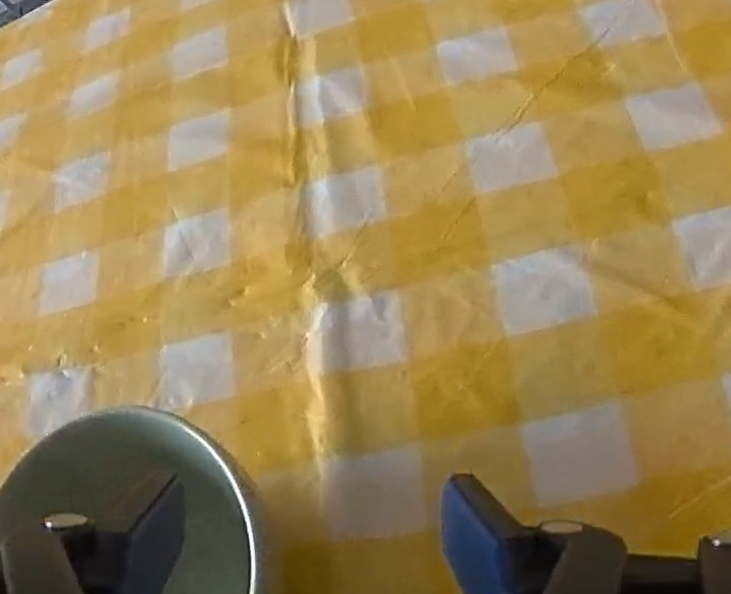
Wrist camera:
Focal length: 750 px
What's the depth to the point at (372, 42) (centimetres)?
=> About 31.8 centimetres from the camera.
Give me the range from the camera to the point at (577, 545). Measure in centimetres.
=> About 9.2 centimetres.
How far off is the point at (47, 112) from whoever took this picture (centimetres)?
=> Its depth is about 36.9 centimetres.
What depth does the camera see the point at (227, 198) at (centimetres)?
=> The depth is 30.1 centimetres.
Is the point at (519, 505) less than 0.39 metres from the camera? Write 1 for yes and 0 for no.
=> 1
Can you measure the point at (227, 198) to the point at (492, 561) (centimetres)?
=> It comes to 22.5 centimetres.
